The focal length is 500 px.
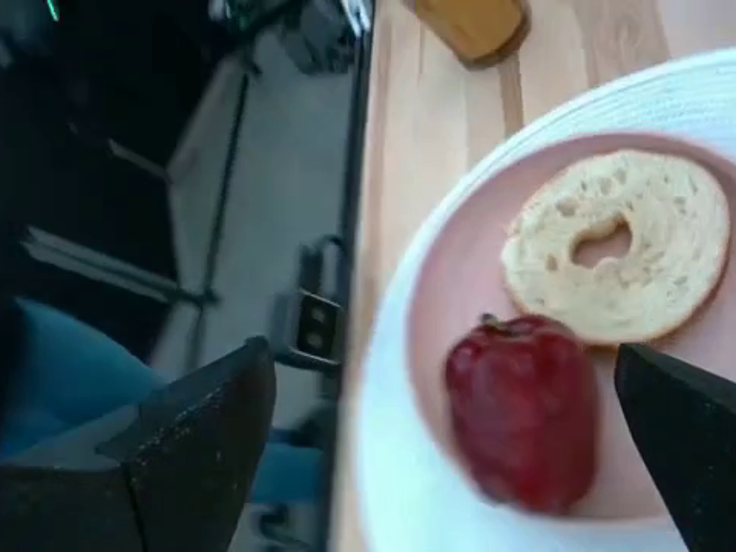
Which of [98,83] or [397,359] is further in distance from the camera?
[98,83]

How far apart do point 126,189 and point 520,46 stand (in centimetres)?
283.9

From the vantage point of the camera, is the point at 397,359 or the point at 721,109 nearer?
the point at 721,109

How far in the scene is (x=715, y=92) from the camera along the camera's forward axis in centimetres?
25.7

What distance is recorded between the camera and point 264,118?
2699mm

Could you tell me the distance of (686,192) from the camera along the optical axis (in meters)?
0.22

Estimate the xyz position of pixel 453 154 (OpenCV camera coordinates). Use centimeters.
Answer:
(6.6, -9.3, 37.7)

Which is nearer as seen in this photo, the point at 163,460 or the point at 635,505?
the point at 163,460

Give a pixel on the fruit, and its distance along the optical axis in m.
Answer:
(522,407), 0.200 m

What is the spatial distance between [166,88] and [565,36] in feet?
10.26

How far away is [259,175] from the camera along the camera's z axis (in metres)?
2.50

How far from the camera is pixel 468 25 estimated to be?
14.13 inches

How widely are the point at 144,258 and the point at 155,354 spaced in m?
0.55

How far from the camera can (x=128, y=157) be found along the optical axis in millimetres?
2949

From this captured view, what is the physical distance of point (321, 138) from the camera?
89.99 inches

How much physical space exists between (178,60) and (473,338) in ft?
10.74

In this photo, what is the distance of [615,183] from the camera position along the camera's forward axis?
249mm

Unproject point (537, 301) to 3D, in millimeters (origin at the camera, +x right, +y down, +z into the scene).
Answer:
(88, 13, 252)
